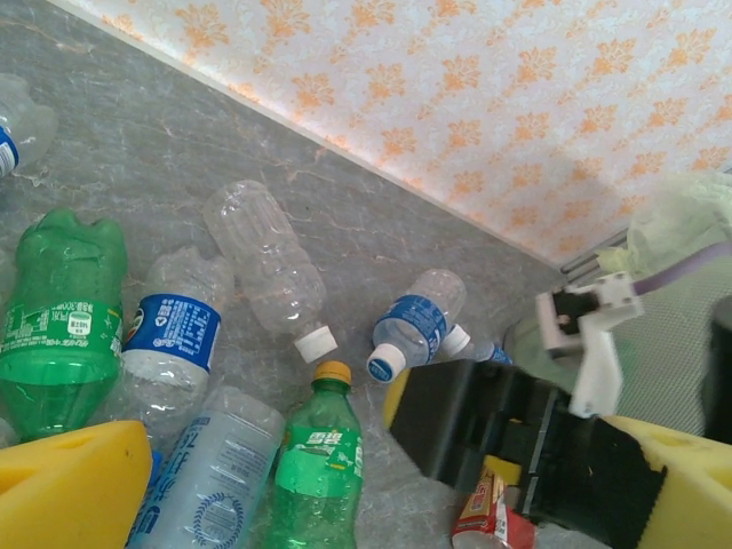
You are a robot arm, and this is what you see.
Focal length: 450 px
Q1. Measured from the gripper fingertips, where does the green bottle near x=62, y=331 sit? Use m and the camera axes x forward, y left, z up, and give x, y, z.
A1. (0.146, 0.162, 0.005)

